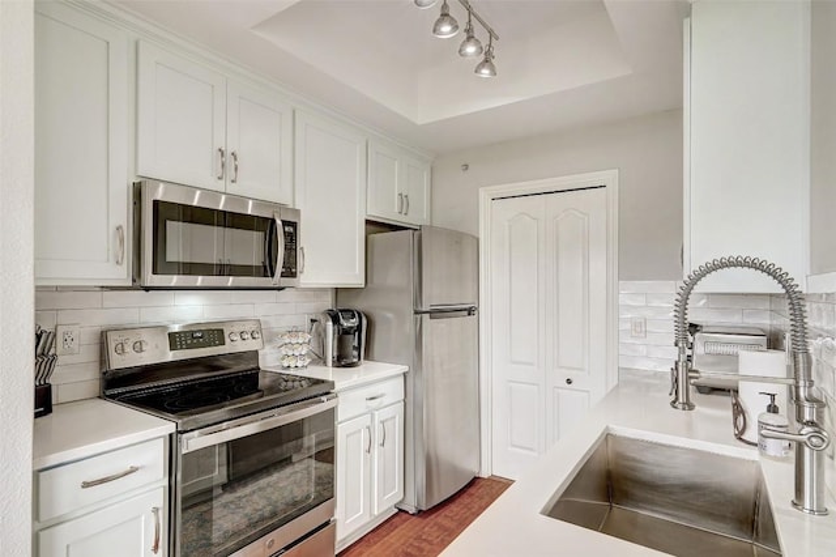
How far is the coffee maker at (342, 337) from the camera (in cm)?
263.1
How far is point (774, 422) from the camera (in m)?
1.155
